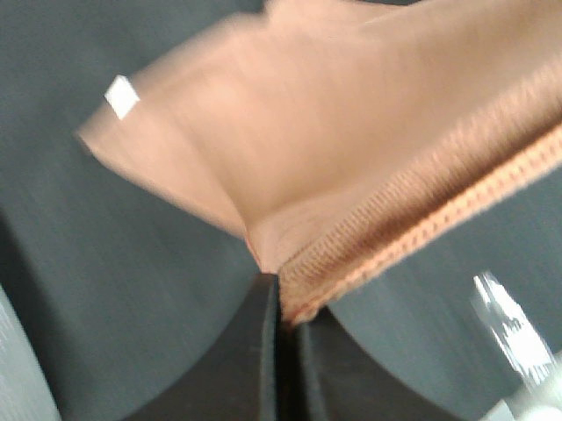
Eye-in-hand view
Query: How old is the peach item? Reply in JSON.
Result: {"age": null, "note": "can't tell from the photo"}
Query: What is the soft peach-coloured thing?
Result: It is a piece of cloth, like a towel.
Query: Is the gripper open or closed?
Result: The gripper looks closed, pinching what it holds.
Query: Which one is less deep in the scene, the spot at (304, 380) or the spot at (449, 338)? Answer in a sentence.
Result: Out of the spot at (304, 380) and the spot at (449, 338), closest to the camera is the spot at (304, 380).
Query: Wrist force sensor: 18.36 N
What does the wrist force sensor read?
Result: The wrist force sensor reads 18.36 N.
